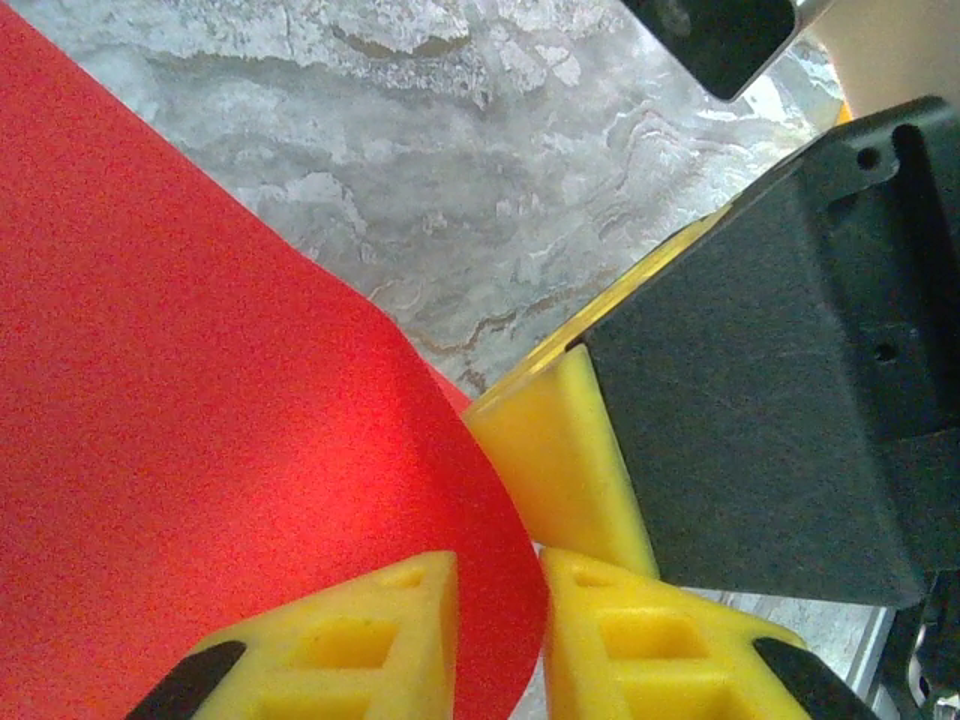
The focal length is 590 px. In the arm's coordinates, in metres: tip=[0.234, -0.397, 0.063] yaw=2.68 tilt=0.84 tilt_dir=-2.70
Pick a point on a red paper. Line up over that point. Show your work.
Red paper: at (228, 441)
Spot straight below the gripper: (404, 556)
Gap right in the picture: about -0.033 m
Gap up in the picture: about 0.024 m
Picture right, in the arm's axes = (cos(yaw), sin(yaw)) = (cos(2.68), sin(2.68)) = (-0.895, 0.445)
Picture up, in the arm's axes = (-sin(yaw), cos(yaw)) = (-0.445, -0.895)
Move = gap right * picture right + gap up * picture up = -0.033 * (-0.895, 0.445) + 0.024 * (-0.445, -0.895) = (0.019, -0.036) m
Goal = tip + move = (0.234, -0.397) + (0.019, -0.036) = (0.253, -0.433) m
Distance to move = sqrt(0.019^2 + (-0.036)^2) = 0.041 m
Lined up before moving (within 0.02 m)? 0.041 >= 0.02, so no
